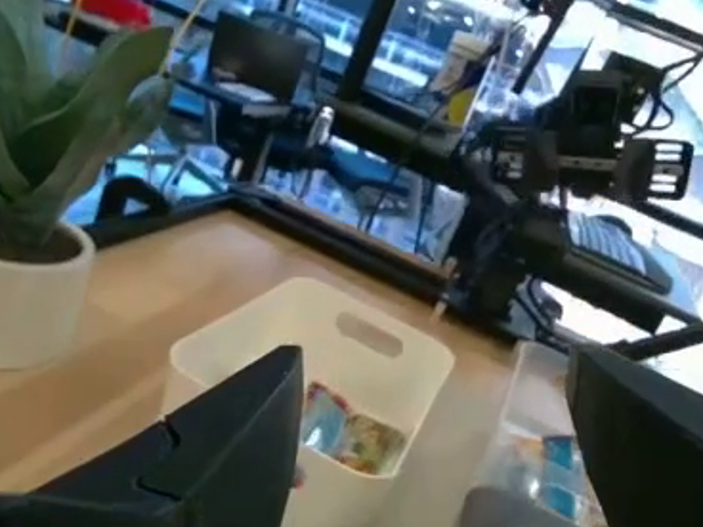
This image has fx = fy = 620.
How much farther pixel (491, 335) is than the white tray at pixel (318, 369) from the camera: 26.9 cm.
Looking through the camera, pixel (113, 0) is about 230.0 cm away.
Seen from the camera, pixel (125, 10) lies at a depth of 230.2 cm.
When pixel (255, 325) and pixel (6, 199) are compared by distance to the camera, the closer is pixel (6, 199).
The camera sees pixel (383, 359) at a depth of 48.9 cm.
The estimated depth of pixel (214, 73) from the camera is 238.5 cm.
Going straight from the white tray at pixel (318, 369) to pixel (491, 335) covers 33.8 cm.
